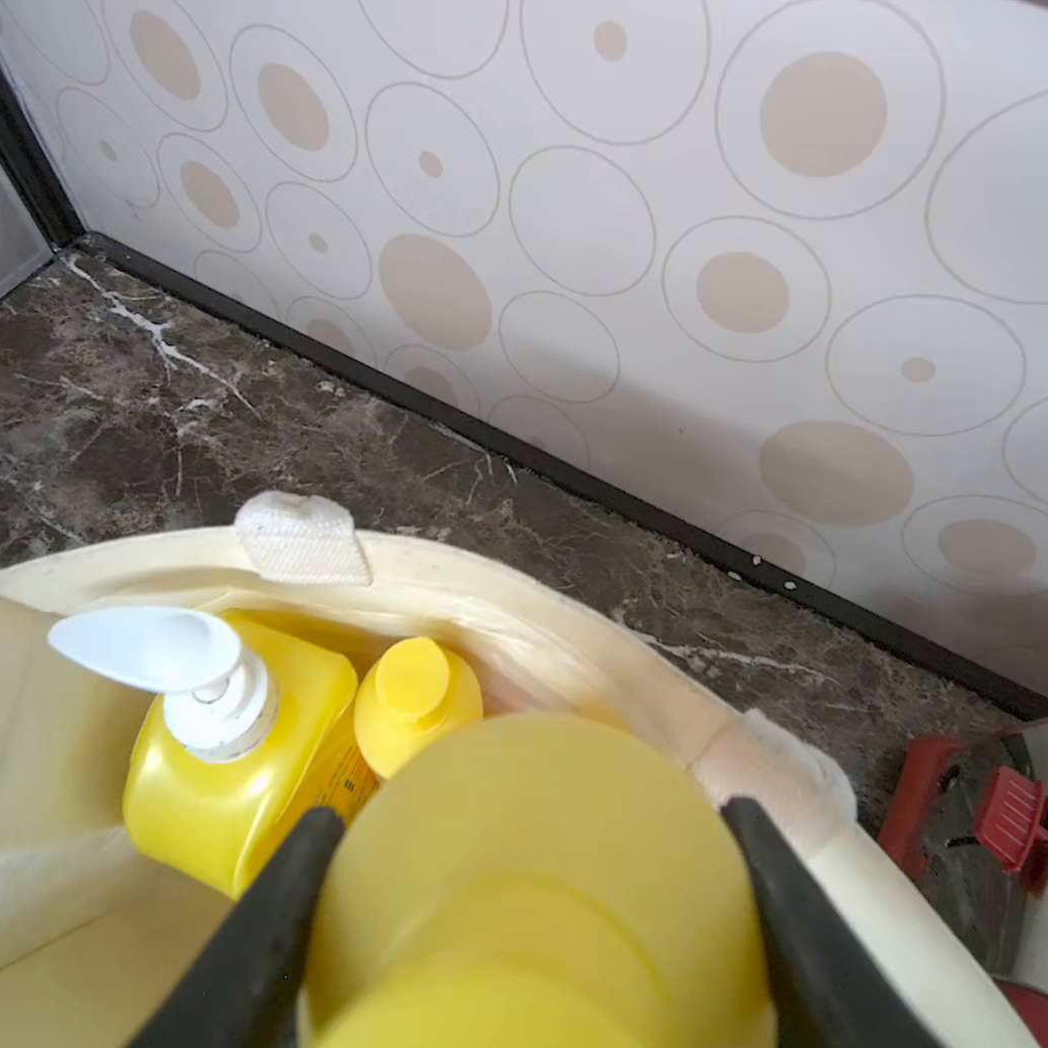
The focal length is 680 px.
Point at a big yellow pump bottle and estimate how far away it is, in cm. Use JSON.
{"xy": [537, 900], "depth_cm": 6.4}
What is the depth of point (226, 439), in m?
0.571
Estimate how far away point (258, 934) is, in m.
0.069
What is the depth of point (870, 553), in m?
0.530
